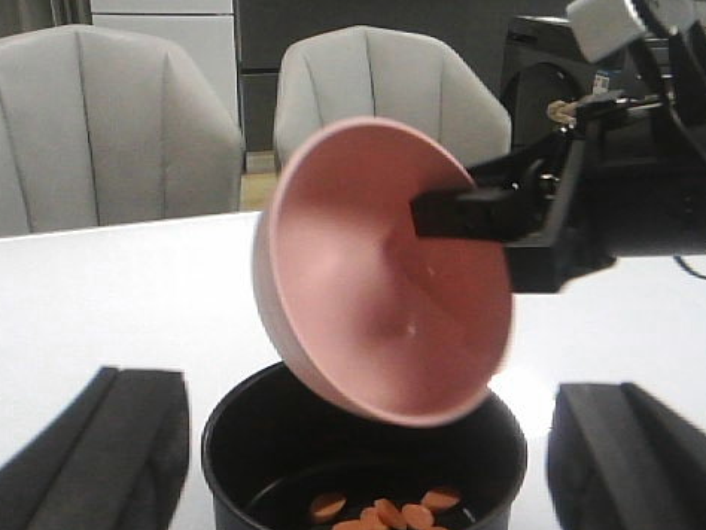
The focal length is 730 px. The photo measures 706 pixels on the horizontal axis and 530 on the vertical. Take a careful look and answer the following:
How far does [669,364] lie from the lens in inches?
24.06

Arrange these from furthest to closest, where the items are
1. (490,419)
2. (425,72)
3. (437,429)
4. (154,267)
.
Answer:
(425,72) > (154,267) > (437,429) > (490,419)

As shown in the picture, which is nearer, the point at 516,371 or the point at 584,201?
the point at 584,201

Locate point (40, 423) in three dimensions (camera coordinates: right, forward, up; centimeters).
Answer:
(-22.0, 52.8, -11.2)

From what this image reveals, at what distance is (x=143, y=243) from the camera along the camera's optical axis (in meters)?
0.82

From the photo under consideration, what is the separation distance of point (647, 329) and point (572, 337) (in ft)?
0.24

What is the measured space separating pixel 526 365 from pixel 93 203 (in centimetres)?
89.7

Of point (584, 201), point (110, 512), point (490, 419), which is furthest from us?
point (490, 419)

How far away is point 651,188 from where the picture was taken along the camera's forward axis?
0.28 m

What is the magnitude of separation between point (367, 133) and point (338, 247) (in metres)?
0.06

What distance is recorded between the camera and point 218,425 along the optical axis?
400 mm

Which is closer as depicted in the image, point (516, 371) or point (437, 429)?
point (437, 429)

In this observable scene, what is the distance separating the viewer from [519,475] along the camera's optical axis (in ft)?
1.17

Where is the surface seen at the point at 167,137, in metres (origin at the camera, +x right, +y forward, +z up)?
(-0.311, 1.236, 0.214)

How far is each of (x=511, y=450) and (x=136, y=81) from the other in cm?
103.3

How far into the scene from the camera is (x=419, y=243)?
35.8cm

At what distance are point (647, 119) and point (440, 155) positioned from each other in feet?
0.30

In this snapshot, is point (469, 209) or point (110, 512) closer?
point (110, 512)

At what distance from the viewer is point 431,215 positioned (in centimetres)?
34.0

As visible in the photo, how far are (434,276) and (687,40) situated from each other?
0.15 m

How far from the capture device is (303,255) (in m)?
0.33

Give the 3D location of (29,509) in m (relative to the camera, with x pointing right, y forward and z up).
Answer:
(-0.036, 0.083, -0.027)

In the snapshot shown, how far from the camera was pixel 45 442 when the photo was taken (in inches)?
3.68
